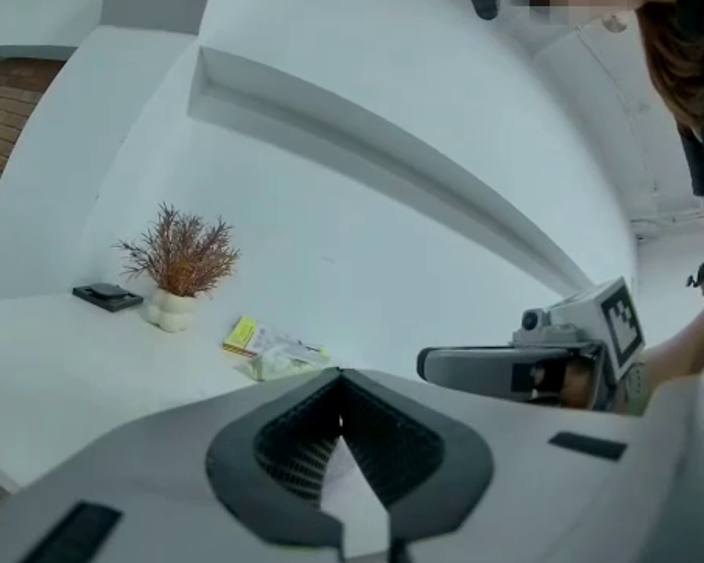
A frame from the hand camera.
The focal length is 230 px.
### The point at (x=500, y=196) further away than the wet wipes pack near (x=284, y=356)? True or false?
true

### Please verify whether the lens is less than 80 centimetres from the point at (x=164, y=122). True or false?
true

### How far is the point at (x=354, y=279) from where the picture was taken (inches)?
That's 29.9 inches.

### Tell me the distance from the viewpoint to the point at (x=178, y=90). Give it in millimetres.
Close to 425 millimetres.

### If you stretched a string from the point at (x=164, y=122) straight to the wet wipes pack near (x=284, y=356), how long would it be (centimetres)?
I'd say 68.1 centimetres.

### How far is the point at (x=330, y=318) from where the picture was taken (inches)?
It's roughly 29.2 inches from the lens.

